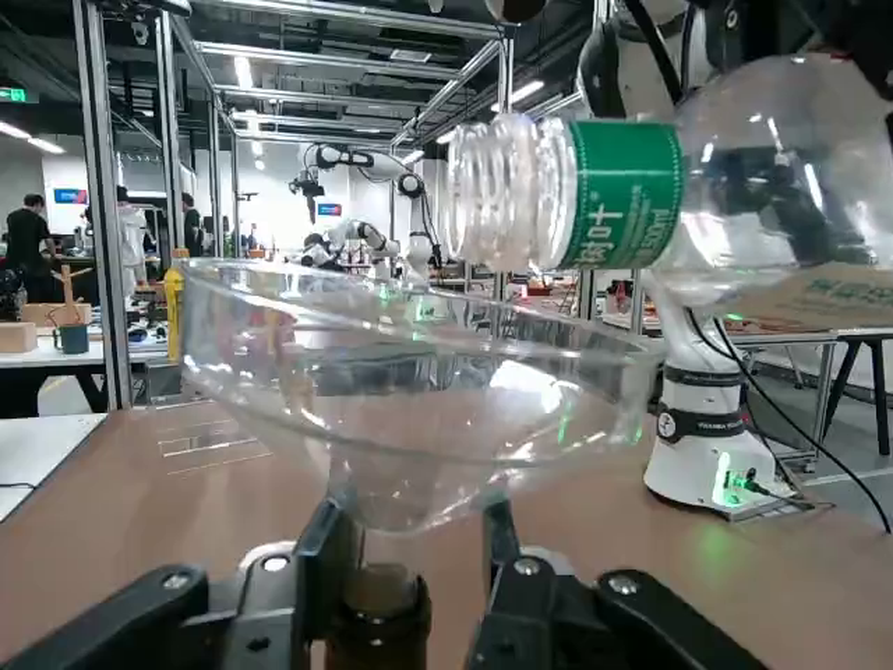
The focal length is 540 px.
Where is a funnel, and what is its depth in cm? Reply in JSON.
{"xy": [433, 404], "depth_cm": 10.5}
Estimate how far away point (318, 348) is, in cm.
10.5
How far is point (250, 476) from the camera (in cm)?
89.4
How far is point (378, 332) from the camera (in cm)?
10.3
